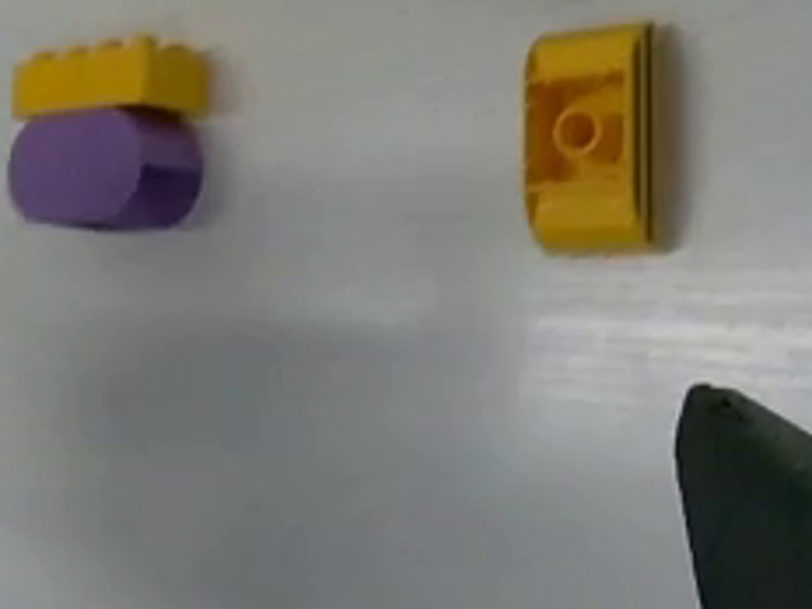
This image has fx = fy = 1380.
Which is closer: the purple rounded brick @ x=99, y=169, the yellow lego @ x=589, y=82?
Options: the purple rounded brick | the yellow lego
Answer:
the yellow lego
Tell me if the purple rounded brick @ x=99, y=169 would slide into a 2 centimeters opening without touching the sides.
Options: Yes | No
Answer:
No
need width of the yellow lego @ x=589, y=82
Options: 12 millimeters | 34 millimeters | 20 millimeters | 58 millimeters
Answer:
34 millimeters
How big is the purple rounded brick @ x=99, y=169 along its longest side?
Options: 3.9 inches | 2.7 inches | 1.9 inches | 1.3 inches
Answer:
2.7 inches
